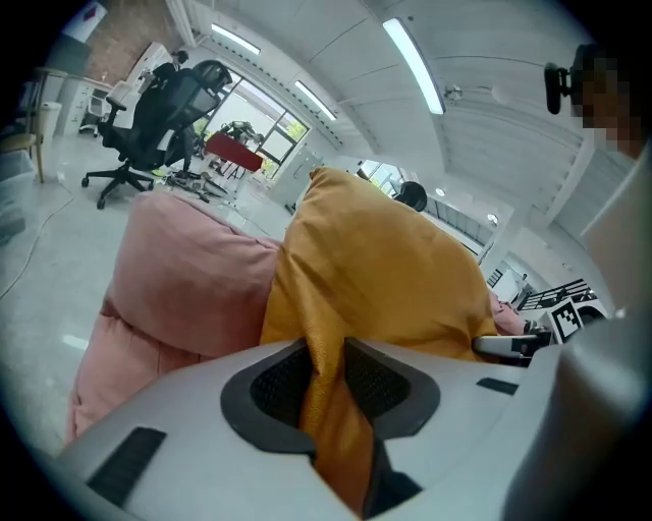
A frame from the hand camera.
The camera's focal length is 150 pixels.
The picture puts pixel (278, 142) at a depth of four hundred twenty-four centimetres.
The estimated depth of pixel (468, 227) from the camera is one hundred seventy-two centimetres.
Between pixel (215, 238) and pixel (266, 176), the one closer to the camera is pixel (215, 238).
